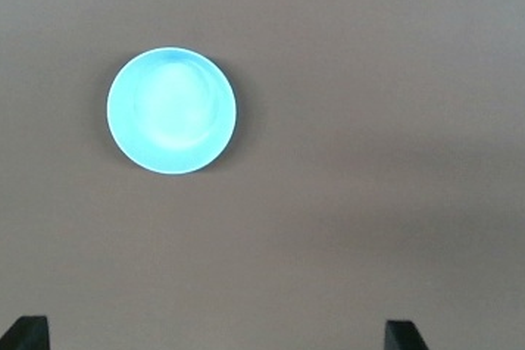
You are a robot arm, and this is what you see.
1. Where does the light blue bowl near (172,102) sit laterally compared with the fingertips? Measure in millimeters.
72 mm left
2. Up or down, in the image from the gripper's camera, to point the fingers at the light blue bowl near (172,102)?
Up
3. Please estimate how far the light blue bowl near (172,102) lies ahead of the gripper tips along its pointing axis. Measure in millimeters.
416 mm
